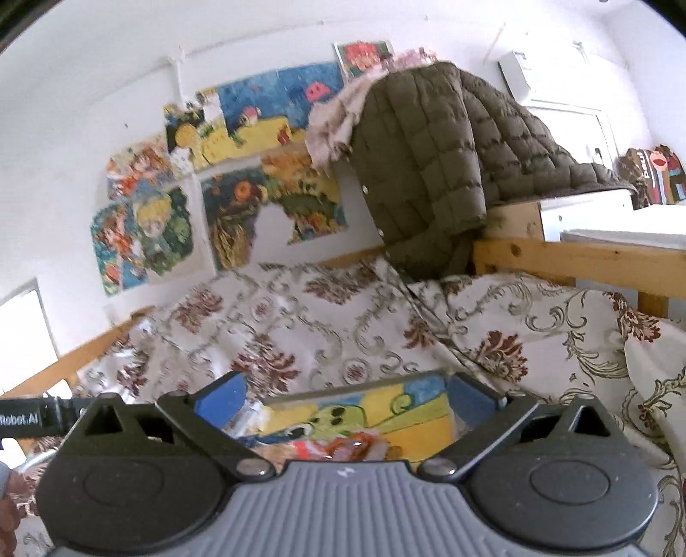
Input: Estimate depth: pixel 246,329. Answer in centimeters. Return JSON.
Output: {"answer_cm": 72.9}
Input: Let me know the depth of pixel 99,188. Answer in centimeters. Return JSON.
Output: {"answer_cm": 101.2}
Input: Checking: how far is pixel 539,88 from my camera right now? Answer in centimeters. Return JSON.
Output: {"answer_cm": 105.6}
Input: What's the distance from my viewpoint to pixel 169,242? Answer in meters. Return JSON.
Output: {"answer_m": 1.110}
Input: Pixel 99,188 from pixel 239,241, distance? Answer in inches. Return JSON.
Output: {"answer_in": 28.8}
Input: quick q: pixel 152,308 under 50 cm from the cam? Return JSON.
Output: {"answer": false}
